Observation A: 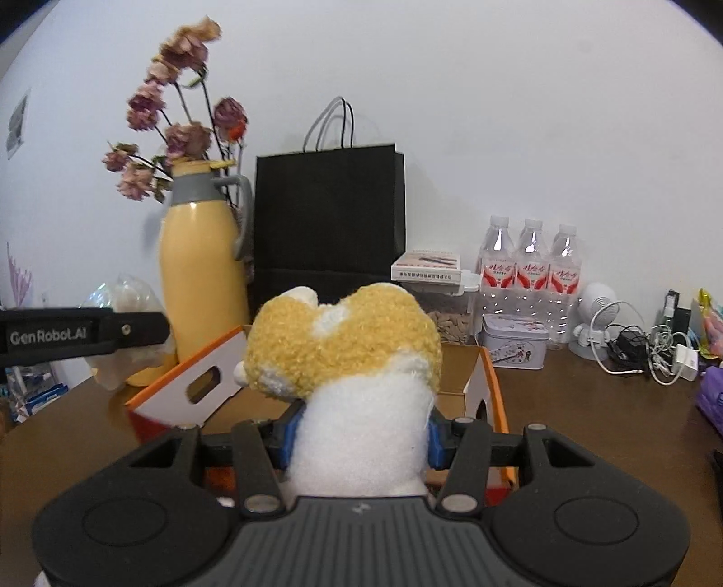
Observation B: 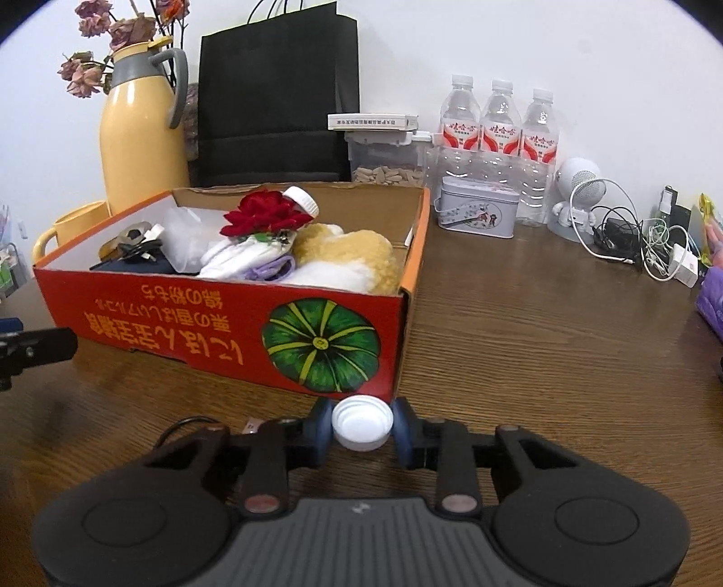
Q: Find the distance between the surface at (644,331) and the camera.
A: ~24.2 cm
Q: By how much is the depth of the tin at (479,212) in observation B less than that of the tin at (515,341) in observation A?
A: 6.9 cm
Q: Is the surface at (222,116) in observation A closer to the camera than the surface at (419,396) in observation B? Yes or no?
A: no
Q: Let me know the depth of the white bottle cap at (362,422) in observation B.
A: ~11.7 cm
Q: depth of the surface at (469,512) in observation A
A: ~5.4 cm
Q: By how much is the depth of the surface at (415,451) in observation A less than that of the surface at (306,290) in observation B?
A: 4.0 cm
